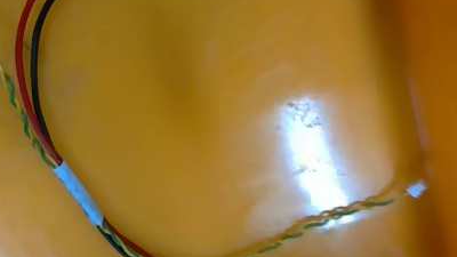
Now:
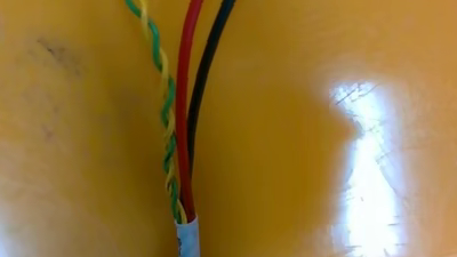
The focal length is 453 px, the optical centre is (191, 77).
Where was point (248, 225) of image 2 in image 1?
[162, 155]
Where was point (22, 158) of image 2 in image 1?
[12, 119]
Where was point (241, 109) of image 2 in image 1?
[149, 77]
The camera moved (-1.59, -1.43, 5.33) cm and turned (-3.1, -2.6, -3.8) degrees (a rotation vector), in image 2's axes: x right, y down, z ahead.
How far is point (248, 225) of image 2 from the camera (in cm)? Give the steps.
Match in image 1: (162, 155)
Lens distortion: small
Corrected for the turn = (162, 155) rotated by (3.1, 2.6, 3.8) degrees = (178, 128)
Parallax in y = 128 - 225 = -97 px
Pixels from centre = 128 - 77 = 51 px
Depth = (focal length · move down - pixels from centre · move ahead) / parallax = (453 · (-1.43) - 51 · 5.33) / (-97) = (-647.79 - 271.83) / (-97) = -919.62 / (-97) = 9.5 cm
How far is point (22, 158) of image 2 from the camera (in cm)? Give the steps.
Match in image 1: (12, 119)
Lens distortion: small
Corrected for the turn = (12, 119) rotated by (3.1, 2.6, 3.8) degrees = (34, 83)
Parallax in y = 83 - 158 = -75 px
Pixels from centre = 83 - 77 = 6 px
Depth = (focal length · move down - pixels from centre · move ahead) / parallax = (453 · (-1.43) - 6 · 5.33) / (-75) = (-647.79 - 31.98) / (-75) = -679.77 / (-75) = 9.1 cm
